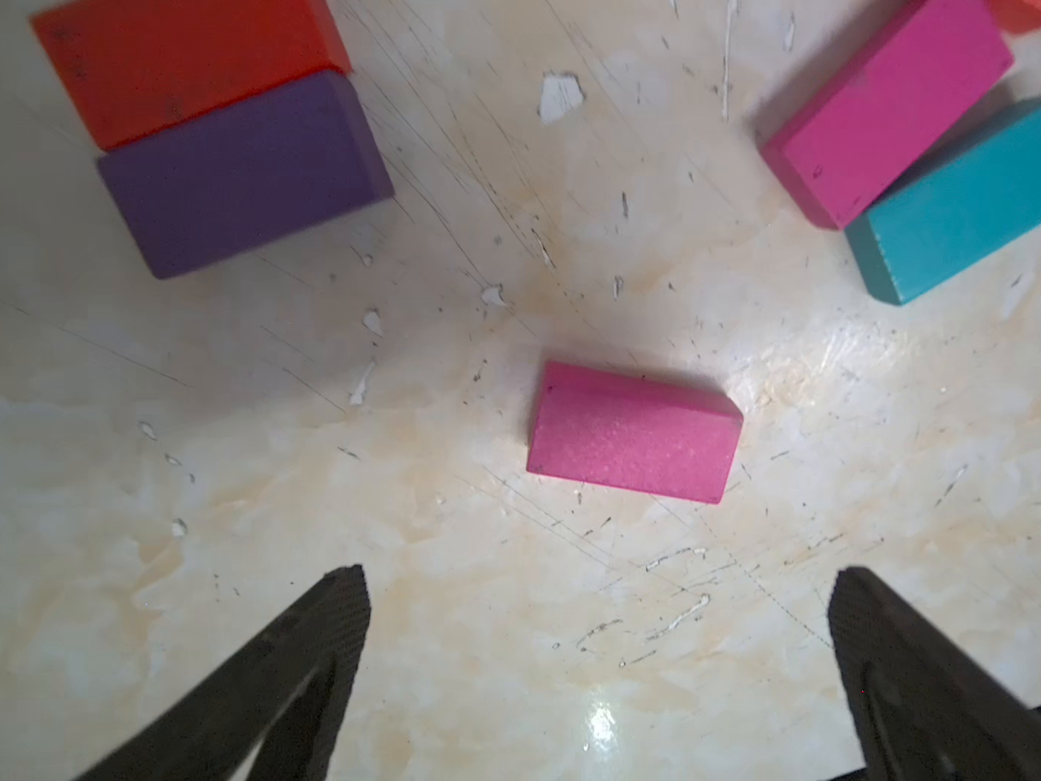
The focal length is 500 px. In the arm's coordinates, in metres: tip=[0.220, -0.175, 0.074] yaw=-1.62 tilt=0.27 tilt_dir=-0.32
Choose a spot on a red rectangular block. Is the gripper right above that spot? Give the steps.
Red rectangular block: pixel (191, 29)
Spot straight below the gripper: (579, 464)
Error right in the picture ≈ -0.088 m
Error up in the picture ≈ 0.108 m
Picture right, in the arm's axes = (cos(yaw), sin(yaw)) = (cos(-1.62), sin(-1.62)) = (-0.049, -0.999)
Picture up, in the arm's axes = (-sin(yaw), cos(yaw)) = (0.999, -0.049)
Move = error right × picture right + error up × picture up = -0.088 × (-0.049, -0.999) + 0.108 × (0.999, -0.049) = (0.112, 0.083) m
Target = tip + move = (0.220, -0.175) + (0.112, 0.083) = (0.332, -0.092) m
Length of the move = √(0.112² + 0.083²) = 0.139 m
Lined up (within 0.02 m)? 0.139 ≥ 0.02, so no
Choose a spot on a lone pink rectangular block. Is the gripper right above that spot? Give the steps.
Lone pink rectangular block: pixel (634, 434)
Spot straight below the gripper: (579, 464)
Error right in the picture ≈ 0.016 m
Error up in the picture ≈ 0.009 m
Picture right, in the arm's axes = (cos(yaw), sin(yaw)) = (cos(-1.62), sin(-1.62)) = (-0.049, -0.999)
Picture up, in the arm's axes = (-sin(yaw), cos(yaw)) = (0.999, -0.049)
Move = error right × picture right + error up × picture up = 0.016 × (-0.049, -0.999) + 0.009 × (0.999, -0.049) = (0.008, -0.016) m
Target = tip + move = (0.220, -0.175) + (0.008, -0.016) = (0.228, -0.191) m
Length of the move = √(0.008² + (-0.016)²) = 0.018 m
Lined up (within 0.02 m)? 0.018 < 0.02, so yes
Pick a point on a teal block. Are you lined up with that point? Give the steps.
Teal block: pixel (970, 200)
Spot straight below the gripper: (579, 464)
Error right in the picture ≈ 0.110 m
Error up in the picture ≈ 0.070 m
Picture right, in the arm's axes = (cos(yaw), sin(yaw)) = (cos(-1.62), sin(-1.62)) = (-0.049, -0.999)
Picture up, in the arm's axes = (-sin(yaw), cos(yaw)) = (0.999, -0.049)
Move = error right × picture right + error up × picture up = 0.110 × (-0.049, -0.999) + 0.070 × (0.999, -0.049) = (0.065, -0.113) m
Target = tip + move = (0.220, -0.175) + (0.065, -0.113) = (0.285, -0.288) m
Length of the move = √(0.065² + (-0.113)²) = 0.130 m
Lined up (within 0.02 m)? 0.130 ≥ 0.02, so no
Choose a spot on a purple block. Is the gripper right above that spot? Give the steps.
Purple block: pixel (243, 175)
Spot straight below the gripper: (579, 464)
Error right in the picture ≈ -0.081 m
Error up in the picture ≈ 0.077 m
Picture right, in the arm's axes = (cos(yaw), sin(yaw)) = (cos(-1.62), sin(-1.62)) = (-0.049, -0.999)
Picture up, in the arm's axes = (-sin(yaw), cos(yaw)) = (0.999, -0.049)
Move = error right × picture right + error up × picture up = -0.081 × (-0.049, -0.999) + 0.077 × (0.999, -0.049) = (0.081, 0.077) m
Target = tip + move = (0.220, -0.175) + (0.081, 0.077) = (0.301, -0.098) m
Length of the move = √(0.081² + 0.077²) = 0.112 m
Lined up (within 0.02 m)? 0.112 ≥ 0.02, so no
